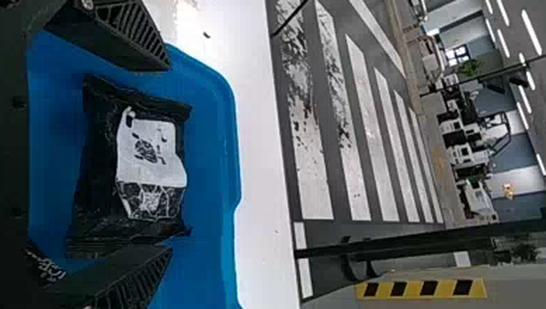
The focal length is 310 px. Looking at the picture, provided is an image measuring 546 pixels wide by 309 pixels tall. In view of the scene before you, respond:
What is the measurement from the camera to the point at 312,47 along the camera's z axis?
8.898 ft

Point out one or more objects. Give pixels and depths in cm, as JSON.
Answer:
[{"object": "white-labelled black packet", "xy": [132, 172], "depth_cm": 21.6}]

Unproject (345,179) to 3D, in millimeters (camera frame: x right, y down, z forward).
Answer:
(598, 201, 2478)

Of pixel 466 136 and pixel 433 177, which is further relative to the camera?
pixel 466 136

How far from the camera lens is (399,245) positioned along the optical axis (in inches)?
49.96

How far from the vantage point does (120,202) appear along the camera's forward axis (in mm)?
208

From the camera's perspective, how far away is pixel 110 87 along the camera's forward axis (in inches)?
9.39

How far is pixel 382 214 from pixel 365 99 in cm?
139.0

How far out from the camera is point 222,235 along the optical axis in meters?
0.24

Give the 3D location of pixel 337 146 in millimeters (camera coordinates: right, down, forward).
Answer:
(538, -64, 2525)

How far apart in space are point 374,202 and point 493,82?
5.06 metres

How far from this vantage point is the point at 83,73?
233 mm

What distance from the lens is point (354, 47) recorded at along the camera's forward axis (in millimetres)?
3781

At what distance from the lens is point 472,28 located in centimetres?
653.6

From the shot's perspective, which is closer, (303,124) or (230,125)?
(230,125)

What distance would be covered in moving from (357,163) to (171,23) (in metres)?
2.60

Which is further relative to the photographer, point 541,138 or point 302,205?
point 541,138

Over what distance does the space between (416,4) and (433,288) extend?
721.8cm
